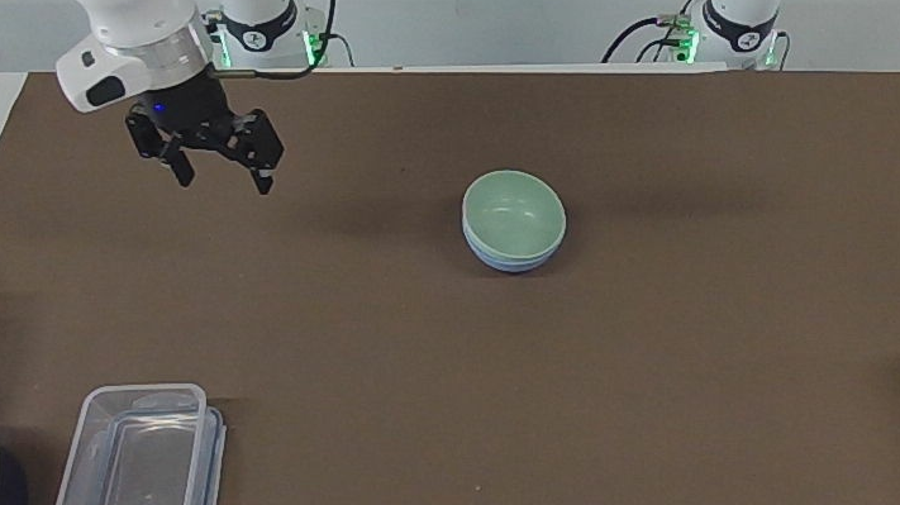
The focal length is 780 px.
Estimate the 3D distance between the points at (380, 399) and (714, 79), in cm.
73.3
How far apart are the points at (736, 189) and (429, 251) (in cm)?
44.8
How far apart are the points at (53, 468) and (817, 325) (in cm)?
92.3
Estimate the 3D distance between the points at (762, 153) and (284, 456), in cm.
78.2
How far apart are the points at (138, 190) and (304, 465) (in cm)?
48.4
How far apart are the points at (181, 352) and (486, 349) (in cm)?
37.4
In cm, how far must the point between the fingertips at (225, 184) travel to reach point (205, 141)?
9.1
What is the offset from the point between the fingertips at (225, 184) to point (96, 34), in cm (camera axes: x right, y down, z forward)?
-4.0, -11.6, -19.2
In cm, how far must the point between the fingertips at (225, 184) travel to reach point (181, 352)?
24.8
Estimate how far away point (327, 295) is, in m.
1.003
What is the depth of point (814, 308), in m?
1.003
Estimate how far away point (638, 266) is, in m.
1.043
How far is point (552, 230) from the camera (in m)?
1.027
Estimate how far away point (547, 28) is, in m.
1.977
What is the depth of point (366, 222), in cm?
107.4
